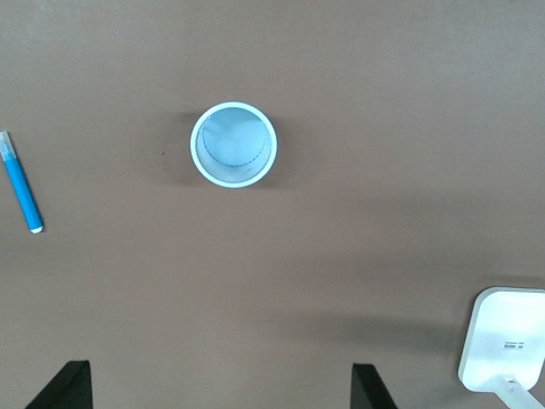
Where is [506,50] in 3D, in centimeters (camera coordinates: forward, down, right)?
(55.5, -19.0, 28.8)

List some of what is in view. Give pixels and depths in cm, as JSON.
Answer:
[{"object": "blue marker", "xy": [19, 182], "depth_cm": 54.2}, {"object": "blue cup", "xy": [234, 142], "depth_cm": 55.7}]

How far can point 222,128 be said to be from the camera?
1.806 ft

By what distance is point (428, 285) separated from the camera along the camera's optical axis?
2.071ft

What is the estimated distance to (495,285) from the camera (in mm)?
639

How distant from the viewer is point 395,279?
624 mm

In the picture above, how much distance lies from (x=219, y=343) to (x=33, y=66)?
1.431 ft

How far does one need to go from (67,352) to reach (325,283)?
382 mm

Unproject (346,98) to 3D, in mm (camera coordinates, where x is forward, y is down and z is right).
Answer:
(554, -131, 91)

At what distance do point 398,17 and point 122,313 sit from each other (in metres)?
0.53

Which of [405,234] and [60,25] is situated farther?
[405,234]

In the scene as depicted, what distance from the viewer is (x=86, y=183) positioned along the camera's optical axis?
557mm

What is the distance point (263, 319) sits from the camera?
0.62 meters

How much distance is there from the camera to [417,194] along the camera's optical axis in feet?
1.95

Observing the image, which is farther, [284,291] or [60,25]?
[284,291]

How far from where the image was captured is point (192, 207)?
22.66 inches

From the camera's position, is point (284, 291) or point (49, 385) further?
point (284, 291)

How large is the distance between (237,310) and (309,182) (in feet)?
0.68
